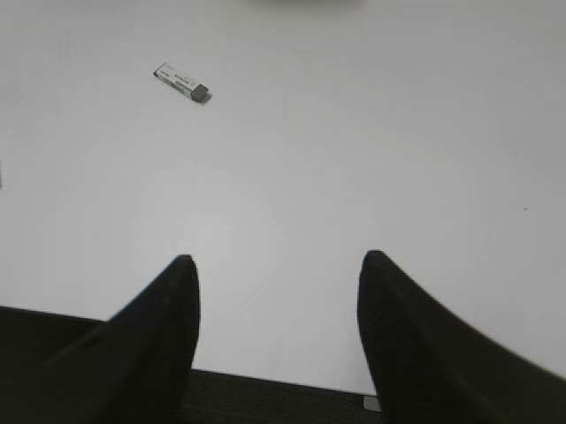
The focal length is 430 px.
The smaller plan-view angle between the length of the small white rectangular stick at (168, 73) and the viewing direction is 48°.
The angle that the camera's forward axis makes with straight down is 24°.
